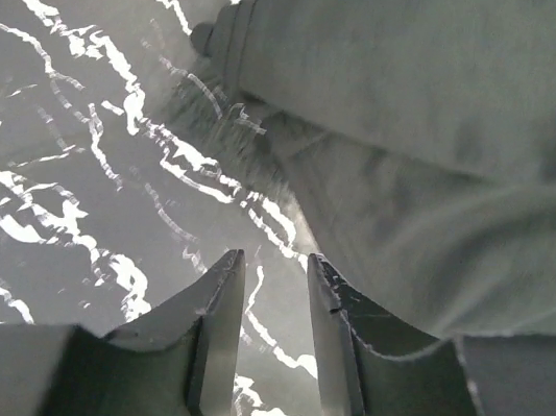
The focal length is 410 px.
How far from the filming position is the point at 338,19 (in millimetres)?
187

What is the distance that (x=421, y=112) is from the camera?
0.196 metres

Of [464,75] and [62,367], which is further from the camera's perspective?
[464,75]

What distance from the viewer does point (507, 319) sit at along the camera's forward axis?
9.00 inches

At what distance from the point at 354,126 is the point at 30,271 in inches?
8.85

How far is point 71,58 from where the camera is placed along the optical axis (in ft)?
0.693

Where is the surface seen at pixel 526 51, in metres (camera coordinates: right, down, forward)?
(0.112, -0.070, 0.181)

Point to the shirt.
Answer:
(446, 114)

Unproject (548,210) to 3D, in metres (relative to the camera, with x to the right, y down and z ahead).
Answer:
(0.137, 0.001, 0.203)

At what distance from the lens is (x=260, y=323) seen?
253 millimetres

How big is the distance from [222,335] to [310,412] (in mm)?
215

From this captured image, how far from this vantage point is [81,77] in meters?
0.214

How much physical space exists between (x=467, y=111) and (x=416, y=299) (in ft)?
0.352

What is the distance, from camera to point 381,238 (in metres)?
0.222

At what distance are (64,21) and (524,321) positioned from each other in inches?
11.64

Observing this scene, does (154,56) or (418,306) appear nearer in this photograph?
(154,56)

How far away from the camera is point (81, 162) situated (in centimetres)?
23.1

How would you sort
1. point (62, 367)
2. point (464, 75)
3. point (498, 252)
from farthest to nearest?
1. point (498, 252)
2. point (464, 75)
3. point (62, 367)
